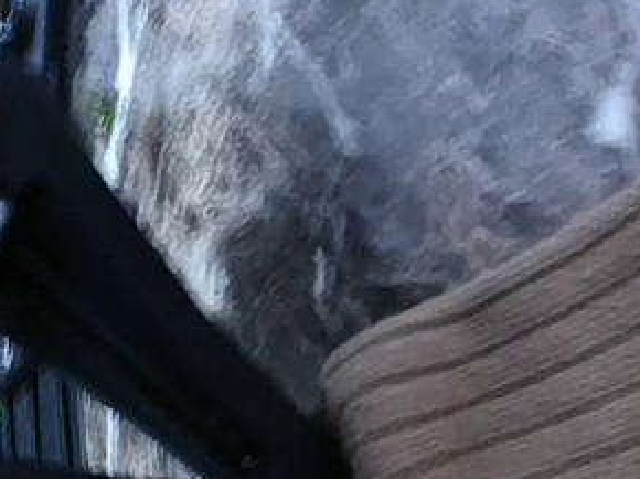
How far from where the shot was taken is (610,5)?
0.096 m

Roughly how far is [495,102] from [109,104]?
0.524 feet

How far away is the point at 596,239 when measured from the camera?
0.298ft

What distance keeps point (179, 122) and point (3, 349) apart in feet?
0.431

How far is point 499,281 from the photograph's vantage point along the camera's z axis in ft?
0.334

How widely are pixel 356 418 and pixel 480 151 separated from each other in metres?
0.044

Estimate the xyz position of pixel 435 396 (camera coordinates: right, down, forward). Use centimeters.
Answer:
(1.6, 2.2, 10.5)

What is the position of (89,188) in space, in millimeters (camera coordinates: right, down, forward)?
(-30, -7, 95)

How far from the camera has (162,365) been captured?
10.0 cm

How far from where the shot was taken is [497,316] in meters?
0.101

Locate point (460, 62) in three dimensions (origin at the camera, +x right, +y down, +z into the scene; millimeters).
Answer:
(22, -28, 117)

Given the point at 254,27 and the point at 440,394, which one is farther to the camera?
the point at 254,27

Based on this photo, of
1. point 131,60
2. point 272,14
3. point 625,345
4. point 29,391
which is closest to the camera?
point 625,345

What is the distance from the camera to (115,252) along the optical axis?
9.5 centimetres

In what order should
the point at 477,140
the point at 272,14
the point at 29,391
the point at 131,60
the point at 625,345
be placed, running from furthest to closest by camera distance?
the point at 29,391, the point at 131,60, the point at 272,14, the point at 477,140, the point at 625,345

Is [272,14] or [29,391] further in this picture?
[29,391]

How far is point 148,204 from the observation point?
19.9 cm

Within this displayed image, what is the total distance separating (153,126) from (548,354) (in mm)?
143

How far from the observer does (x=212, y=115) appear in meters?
0.178

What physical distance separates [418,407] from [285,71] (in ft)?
0.267

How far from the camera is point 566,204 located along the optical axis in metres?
0.097

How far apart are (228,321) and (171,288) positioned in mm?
59

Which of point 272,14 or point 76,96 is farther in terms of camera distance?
point 76,96
